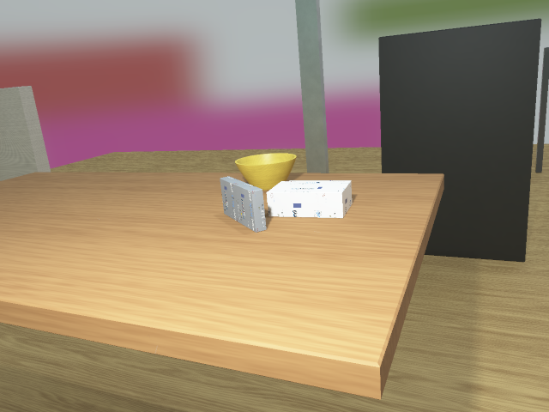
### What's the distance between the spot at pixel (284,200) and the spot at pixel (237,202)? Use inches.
2.6 in

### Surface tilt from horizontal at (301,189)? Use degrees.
2°

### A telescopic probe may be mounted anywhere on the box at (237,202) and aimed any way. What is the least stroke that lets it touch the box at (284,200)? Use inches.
1.2 in

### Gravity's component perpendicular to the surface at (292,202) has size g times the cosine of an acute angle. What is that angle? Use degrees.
90°

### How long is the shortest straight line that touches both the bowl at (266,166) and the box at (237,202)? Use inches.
4.0 in

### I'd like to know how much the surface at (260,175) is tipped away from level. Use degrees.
62°

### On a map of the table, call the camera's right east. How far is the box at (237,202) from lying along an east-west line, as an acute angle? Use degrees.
62°

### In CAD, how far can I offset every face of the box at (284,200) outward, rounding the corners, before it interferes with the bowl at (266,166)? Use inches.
2.9 in

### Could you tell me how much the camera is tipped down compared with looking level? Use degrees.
16°

